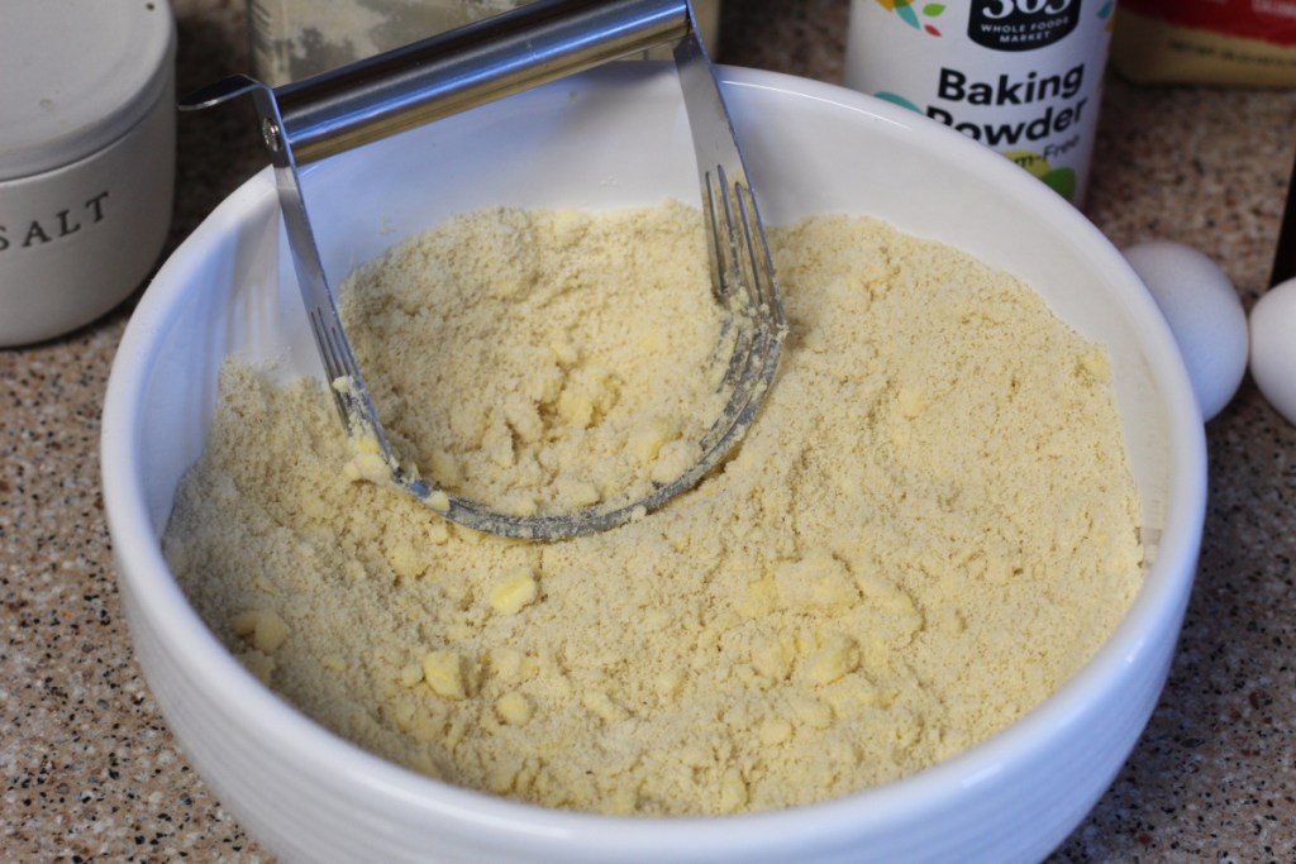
How far is the bowl rim from me, looking through this camera?
A) 50.8 cm
B) 32.7 cm
=> A) 50.8 cm
How far is the point at x=220, y=428 from me, looking through this camera?
A) 118.4 cm
B) 223.5 cm
C) 33.2 cm
D) 62.8 cm
=> D) 62.8 cm
How far is the white egg seen at x=1197, y=318 from me, looking through this camera?
A) 117.9 cm
B) 67.9 cm
=> B) 67.9 cm
How far is the point at x=543, y=647 from me, looking through this camera?
A) 95.8 cm
B) 60.2 cm
=> B) 60.2 cm
How far is the point at x=796, y=415 from me, looking through this camera?
A) 99.5 cm
B) 64.9 cm
=> B) 64.9 cm
How far is the point at x=556, y=137 from me, looking through this camera?
A) 272.0 cm
B) 67.7 cm
C) 135.7 cm
D) 33.8 cm
=> B) 67.7 cm
